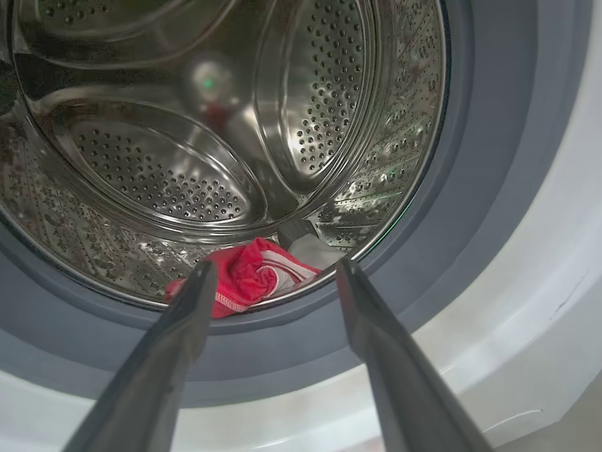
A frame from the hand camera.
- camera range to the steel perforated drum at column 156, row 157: 45 centimeters
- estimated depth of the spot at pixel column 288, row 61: 41 centimeters
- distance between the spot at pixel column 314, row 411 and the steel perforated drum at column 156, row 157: 40 centimeters
